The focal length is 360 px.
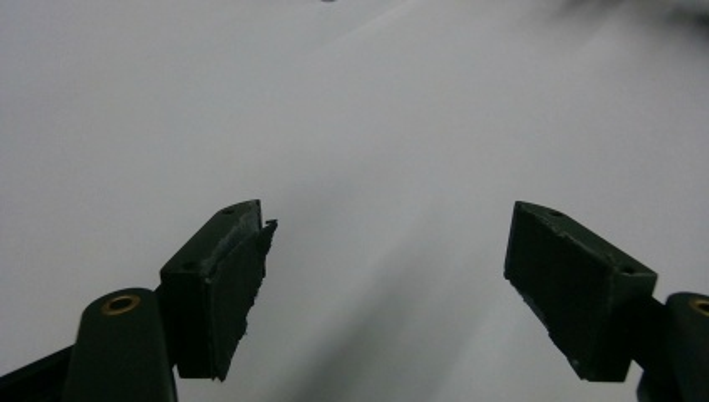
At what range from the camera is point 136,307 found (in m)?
0.065

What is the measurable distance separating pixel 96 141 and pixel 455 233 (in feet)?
0.638

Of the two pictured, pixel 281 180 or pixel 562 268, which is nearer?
pixel 562 268

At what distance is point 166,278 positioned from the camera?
6.7 centimetres

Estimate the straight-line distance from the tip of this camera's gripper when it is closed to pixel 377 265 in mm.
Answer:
60

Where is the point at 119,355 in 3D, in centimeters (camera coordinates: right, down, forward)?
(-3.5, 2.3, 5.3)

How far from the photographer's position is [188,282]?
0.217ft

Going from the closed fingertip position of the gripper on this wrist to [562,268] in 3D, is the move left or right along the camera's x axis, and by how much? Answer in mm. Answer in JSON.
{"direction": "right", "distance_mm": 36}

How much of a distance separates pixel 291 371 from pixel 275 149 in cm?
11.3

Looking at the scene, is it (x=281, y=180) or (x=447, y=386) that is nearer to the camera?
(x=447, y=386)

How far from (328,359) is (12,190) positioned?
168 mm

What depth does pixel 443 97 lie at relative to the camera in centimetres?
23.9

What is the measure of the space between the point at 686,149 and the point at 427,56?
182mm

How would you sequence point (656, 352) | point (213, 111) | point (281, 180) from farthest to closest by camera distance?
point (213, 111), point (281, 180), point (656, 352)

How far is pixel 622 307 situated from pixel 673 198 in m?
0.200

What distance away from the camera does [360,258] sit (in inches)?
6.69

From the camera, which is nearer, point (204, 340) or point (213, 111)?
point (204, 340)

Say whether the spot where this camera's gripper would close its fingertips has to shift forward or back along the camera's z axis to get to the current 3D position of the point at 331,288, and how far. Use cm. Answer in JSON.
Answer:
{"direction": "forward", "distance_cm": 4.7}

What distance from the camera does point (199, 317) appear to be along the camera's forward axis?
0.221 feet

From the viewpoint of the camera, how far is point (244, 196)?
182 millimetres

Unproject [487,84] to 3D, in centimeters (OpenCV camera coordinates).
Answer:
(9.2, -8.1, 25.1)

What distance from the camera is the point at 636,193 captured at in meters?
0.211

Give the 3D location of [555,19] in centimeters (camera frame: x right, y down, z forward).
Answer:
(17.5, -15.8, 31.2)

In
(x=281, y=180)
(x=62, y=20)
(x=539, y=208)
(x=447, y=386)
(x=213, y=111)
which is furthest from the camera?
(x=62, y=20)

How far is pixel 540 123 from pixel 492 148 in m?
0.046

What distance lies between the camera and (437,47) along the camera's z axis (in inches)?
10.60

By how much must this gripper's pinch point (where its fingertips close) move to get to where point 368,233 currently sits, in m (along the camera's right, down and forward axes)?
(-0.003, 0.008, 0.064)
